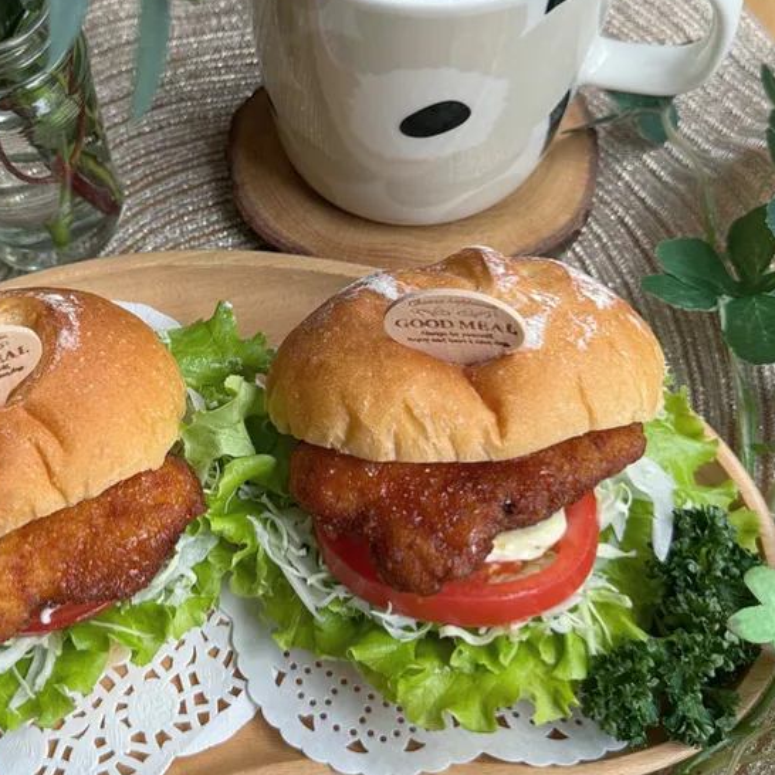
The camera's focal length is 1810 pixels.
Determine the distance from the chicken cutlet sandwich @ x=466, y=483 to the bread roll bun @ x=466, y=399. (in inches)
I'd say 0.8in.
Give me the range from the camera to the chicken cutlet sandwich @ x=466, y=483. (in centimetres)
The chicken cutlet sandwich @ x=466, y=483 sits about 40.8cm away.
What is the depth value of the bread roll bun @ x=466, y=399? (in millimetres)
400mm.
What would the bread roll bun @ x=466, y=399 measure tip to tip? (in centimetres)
Looks like 8.9cm.
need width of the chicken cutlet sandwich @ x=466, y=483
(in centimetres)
10.0cm or so.
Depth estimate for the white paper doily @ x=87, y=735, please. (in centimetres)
The white paper doily @ x=87, y=735 sits about 41.2cm away.
